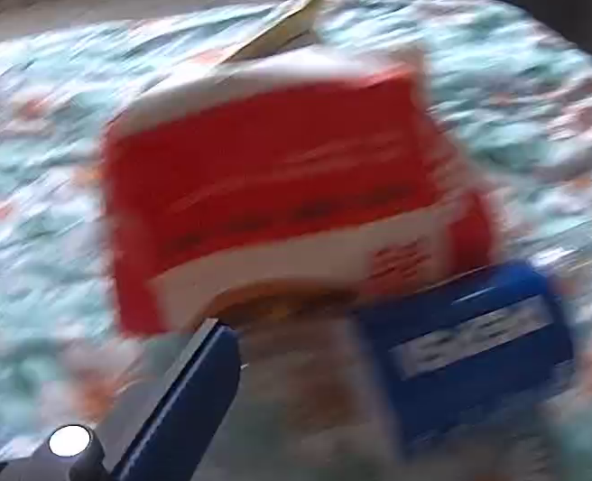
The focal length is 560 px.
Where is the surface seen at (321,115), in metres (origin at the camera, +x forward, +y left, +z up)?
(0.183, -0.008, 0.042)

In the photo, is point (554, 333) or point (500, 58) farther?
point (500, 58)

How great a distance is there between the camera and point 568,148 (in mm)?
337

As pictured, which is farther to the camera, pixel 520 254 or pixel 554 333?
pixel 520 254

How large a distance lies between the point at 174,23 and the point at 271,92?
0.342 metres

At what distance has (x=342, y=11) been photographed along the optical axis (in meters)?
0.481

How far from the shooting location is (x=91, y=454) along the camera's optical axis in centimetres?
7.9

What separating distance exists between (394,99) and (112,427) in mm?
139

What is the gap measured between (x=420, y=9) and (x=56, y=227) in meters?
0.383

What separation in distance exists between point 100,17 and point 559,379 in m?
1.998

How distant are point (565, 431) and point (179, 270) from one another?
0.170 meters

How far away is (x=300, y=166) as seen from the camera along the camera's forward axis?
0.191 meters

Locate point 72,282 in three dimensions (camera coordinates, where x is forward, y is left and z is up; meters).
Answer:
(0.278, 0.120, -0.024)

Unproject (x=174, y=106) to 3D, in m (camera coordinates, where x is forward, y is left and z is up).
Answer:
(0.179, 0.042, 0.043)

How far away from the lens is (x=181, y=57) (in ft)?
1.390

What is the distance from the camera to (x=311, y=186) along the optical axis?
0.634 ft

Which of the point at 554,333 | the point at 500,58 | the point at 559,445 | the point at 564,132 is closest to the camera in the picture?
the point at 554,333

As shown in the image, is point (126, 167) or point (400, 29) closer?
point (126, 167)

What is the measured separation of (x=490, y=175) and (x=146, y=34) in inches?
12.72

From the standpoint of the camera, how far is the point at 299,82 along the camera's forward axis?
17.8 cm

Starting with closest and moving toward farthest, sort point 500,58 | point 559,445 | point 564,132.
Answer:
1. point 559,445
2. point 564,132
3. point 500,58

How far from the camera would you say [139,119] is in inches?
7.18

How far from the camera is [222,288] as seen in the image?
0.681 ft
